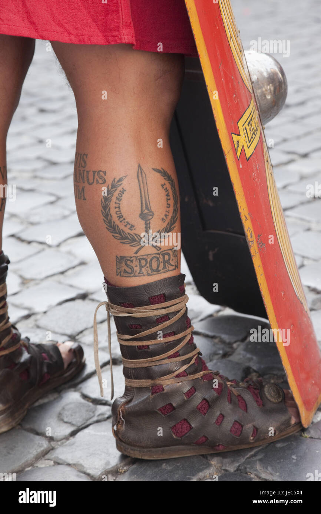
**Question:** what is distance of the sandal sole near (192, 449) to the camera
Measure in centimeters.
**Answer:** Approximately 140.4 centimeters

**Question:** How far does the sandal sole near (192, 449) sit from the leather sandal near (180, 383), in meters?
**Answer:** Approximately 0.117 meters

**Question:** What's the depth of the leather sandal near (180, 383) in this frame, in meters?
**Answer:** Approximately 1.362 meters

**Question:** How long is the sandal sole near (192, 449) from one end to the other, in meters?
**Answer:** Approximately 0.283 meters

